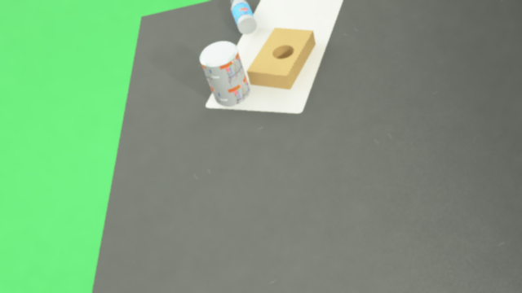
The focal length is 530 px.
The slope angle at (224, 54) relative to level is 0°.
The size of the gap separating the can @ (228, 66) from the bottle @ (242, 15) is 16 centimeters.
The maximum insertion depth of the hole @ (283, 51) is 3 centimeters.
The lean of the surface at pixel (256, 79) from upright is 0°.
